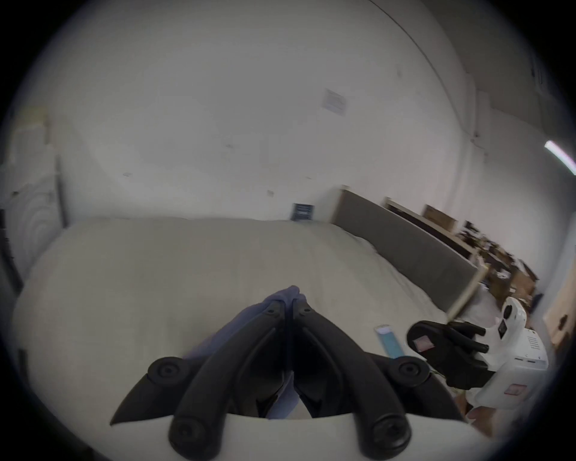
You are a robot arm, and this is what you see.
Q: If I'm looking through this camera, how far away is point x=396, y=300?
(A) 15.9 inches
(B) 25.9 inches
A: (B)
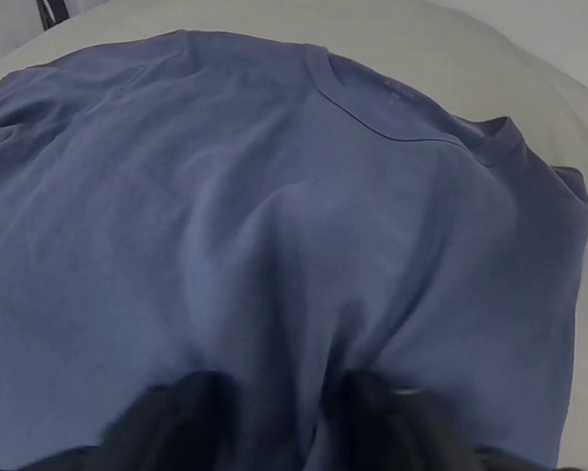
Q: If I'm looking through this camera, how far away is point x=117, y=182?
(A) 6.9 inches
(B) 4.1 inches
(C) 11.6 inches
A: (A)
